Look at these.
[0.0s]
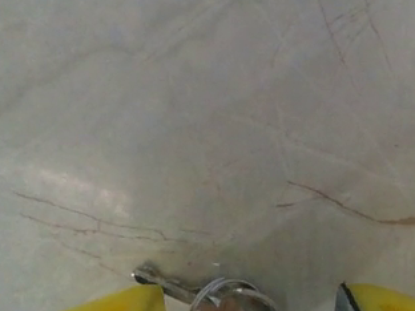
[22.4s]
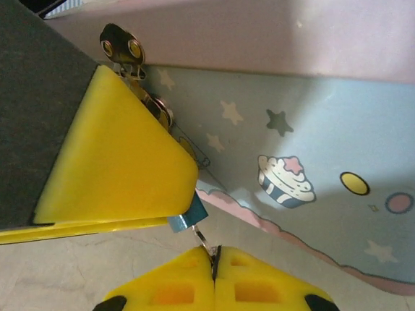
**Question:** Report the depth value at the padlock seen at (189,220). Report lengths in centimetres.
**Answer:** ~8.7 centimeters

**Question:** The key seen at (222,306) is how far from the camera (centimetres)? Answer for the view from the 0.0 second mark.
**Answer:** ~10.3 centimeters

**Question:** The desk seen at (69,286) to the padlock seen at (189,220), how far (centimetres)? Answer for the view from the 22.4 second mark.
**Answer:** ~12.9 centimeters

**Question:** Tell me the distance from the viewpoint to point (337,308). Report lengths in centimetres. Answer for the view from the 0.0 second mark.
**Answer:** ~9.0 centimeters

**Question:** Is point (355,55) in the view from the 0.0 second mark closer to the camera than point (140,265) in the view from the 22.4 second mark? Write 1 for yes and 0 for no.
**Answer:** 1

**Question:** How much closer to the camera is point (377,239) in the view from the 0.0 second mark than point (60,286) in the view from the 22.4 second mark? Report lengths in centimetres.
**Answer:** 8.1 centimeters

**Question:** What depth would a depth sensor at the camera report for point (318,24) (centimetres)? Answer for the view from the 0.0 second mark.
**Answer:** ~8.3 centimeters

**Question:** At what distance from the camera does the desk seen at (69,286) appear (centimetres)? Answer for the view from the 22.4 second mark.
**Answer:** ~17.1 centimeters

